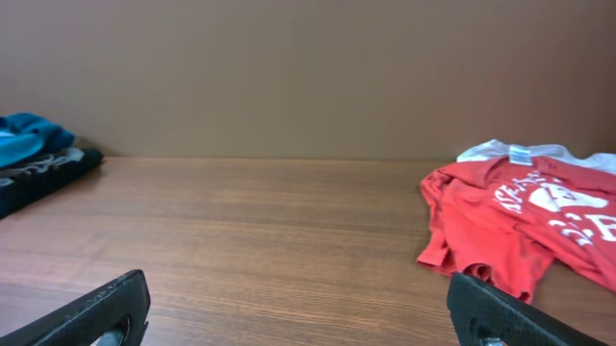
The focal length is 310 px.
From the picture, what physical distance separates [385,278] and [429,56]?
0.375 meters

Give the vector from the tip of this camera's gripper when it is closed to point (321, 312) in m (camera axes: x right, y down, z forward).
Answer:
(0.017, 0.103, 0.208)

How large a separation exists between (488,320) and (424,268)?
0.952 ft

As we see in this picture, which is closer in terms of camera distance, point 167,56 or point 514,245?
point 514,245

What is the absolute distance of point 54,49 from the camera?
640 mm

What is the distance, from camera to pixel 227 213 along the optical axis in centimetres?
47.8

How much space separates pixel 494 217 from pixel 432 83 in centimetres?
25.3

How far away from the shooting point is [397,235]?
1.312ft

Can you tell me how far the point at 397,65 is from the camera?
53.1 cm

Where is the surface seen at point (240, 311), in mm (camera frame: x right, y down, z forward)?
(-65, 140, 310)

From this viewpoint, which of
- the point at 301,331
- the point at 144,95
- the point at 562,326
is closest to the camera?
the point at 562,326

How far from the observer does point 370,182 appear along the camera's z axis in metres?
0.532

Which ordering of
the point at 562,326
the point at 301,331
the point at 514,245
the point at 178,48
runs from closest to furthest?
the point at 562,326
the point at 301,331
the point at 514,245
the point at 178,48

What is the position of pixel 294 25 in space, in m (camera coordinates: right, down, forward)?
(-0.019, -0.251, 0.533)

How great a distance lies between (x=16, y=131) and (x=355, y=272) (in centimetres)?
67.9

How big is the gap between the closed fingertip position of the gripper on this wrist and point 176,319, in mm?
272

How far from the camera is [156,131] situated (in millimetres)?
687

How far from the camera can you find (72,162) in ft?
2.105

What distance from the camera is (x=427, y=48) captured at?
1.674 feet

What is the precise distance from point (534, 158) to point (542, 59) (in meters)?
0.159

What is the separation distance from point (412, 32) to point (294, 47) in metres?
0.199

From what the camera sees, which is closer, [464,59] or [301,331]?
[301,331]

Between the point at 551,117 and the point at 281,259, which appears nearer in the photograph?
the point at 281,259

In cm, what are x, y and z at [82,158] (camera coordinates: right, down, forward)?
(-47.9, -3.0, 66.5)

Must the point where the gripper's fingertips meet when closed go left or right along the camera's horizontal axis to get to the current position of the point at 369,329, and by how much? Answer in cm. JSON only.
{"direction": "right", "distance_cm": 5.9}

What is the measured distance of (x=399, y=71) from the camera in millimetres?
535

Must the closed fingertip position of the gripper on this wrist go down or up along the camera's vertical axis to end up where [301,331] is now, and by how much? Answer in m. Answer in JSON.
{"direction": "down", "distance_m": 0.112}
